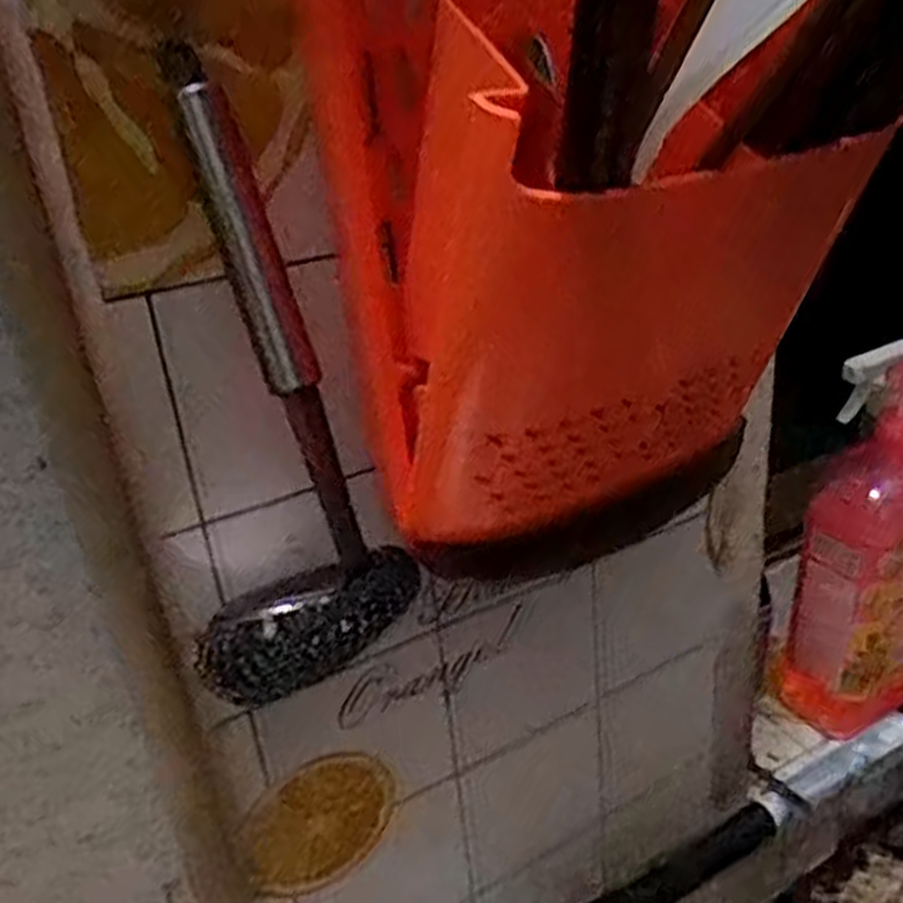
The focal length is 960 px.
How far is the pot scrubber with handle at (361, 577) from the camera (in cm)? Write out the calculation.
Edges: (191, 48), (233, 704)
Physical size ≈ 21.9 cm
Size in pixels = sqrt((233 - 191)^2 + (704 - 48)^2) = 657 px
Depth = focal length * physical size / size in pixels = 960 * 21.9 / 657 = 32.0 cm
